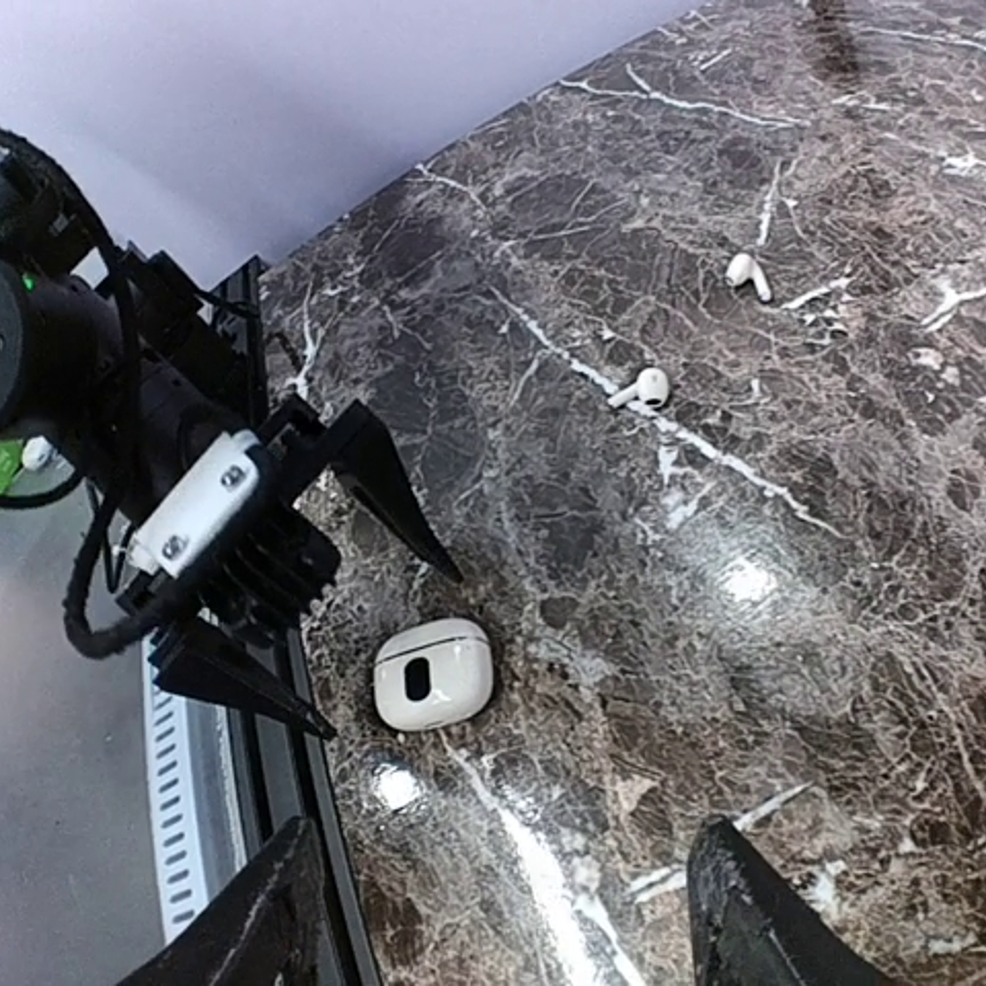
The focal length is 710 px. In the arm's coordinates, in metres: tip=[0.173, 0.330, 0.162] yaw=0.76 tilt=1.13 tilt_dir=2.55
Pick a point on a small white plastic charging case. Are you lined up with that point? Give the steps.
Small white plastic charging case: at (436, 668)
Spot straight below the gripper: (698, 894)
Offset right in the picture ≈ -0.092 m
Offset up in the picture ≈ 0.095 m
Picture right, in the arm's axes = (cos(yaw), sin(yaw)) = (cos(0.76), sin(0.76)) = (0.725, 0.689)
Picture up, in the arm's axes = (-sin(yaw), cos(yaw)) = (-0.689, 0.725)
Move = offset right × picture right + offset up × picture up = -0.092 × (0.725, 0.689) + 0.095 × (-0.689, 0.725) = (-0.132, 0.005) m
Goal = tip + move = (0.173, 0.330) + (-0.132, 0.005) = (0.041, 0.335) m
Distance to move = √((-0.132)² + 0.005²) = 0.132 m
Lined up (within 0.02 m)? 0.132 ≥ 0.02, so no
